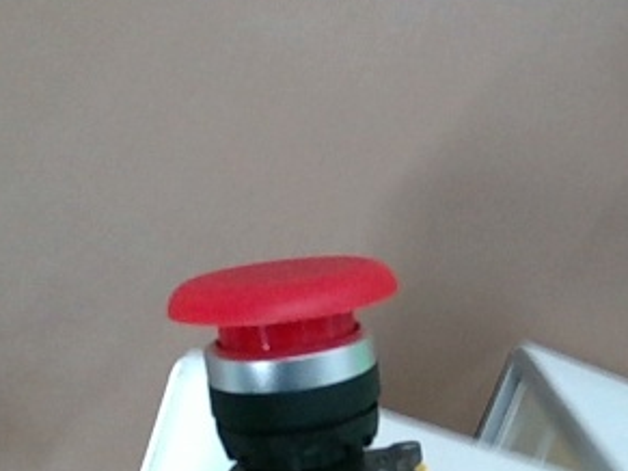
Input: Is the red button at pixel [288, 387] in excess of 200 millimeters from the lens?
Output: Nope.
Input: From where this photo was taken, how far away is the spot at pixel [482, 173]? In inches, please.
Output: The camera is 16.8 inches from the spot at pixel [482, 173].
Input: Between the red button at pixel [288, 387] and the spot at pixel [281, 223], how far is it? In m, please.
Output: Estimated: 0.299 meters.
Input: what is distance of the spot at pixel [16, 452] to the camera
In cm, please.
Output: I'd say 47.2 centimeters.
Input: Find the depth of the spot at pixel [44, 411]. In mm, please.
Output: The depth is 467 millimeters.
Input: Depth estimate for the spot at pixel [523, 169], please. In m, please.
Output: It's about 0.425 meters away.
